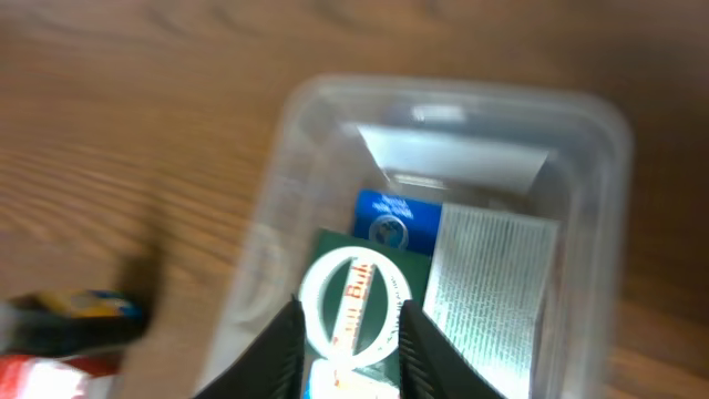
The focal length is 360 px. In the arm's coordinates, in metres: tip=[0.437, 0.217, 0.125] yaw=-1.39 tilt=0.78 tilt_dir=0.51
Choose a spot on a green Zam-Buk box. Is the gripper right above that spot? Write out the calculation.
Green Zam-Buk box: pixel (366, 276)
Spot straight below the gripper: (419, 317)
Gap right in the picture ≈ -0.018 m
Gap up in the picture ≈ 0.020 m
Picture right, in the arm's axes = (cos(yaw), sin(yaw)) = (cos(-1.39), sin(-1.39)) = (0.180, -0.984)
Picture up, in the arm's axes = (-sin(yaw), cos(yaw)) = (0.984, 0.180)
Move = gap right × picture right + gap up × picture up = -0.018 × (0.180, -0.984) + 0.020 × (0.984, 0.180) = (0.016, 0.021) m
Goal = tip + move = (0.437, 0.217) + (0.016, 0.021) = (0.453, 0.238) m
Length of the move = √(0.016² + 0.021²) = 0.026 m
Lined up (within 0.02 m)? 0.026 ≥ 0.02, so no
